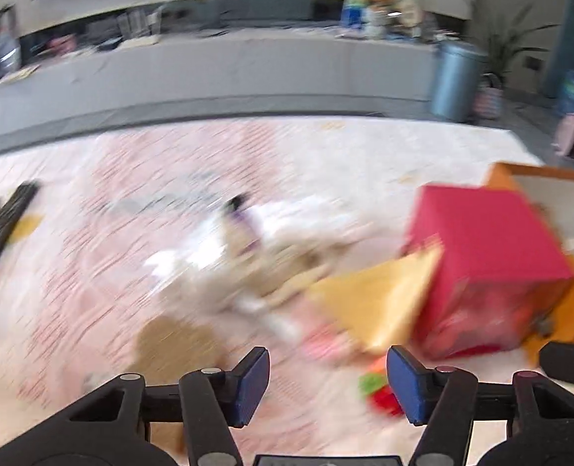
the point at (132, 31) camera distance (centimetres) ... 157
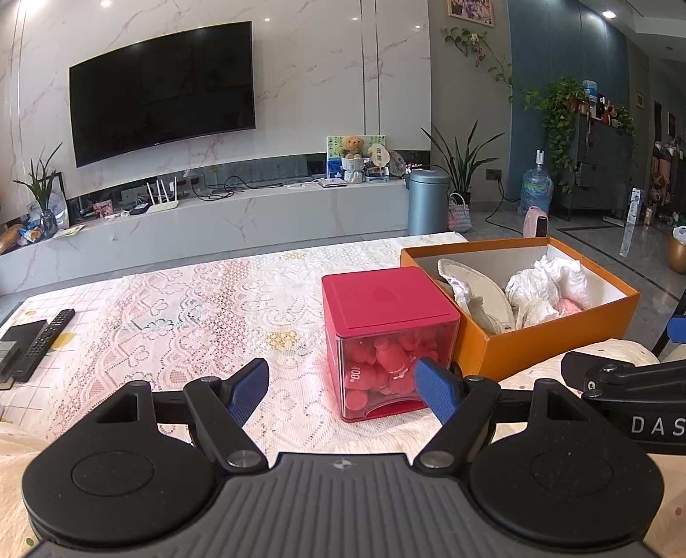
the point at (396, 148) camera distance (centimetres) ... 204
